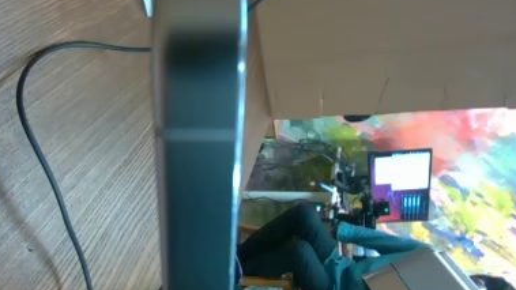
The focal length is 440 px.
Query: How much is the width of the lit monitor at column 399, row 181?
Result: The lit monitor at column 399, row 181 is roughly 30cm across.
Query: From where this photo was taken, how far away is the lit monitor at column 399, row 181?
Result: Measured from the camera, the lit monitor at column 399, row 181 is 234cm away.
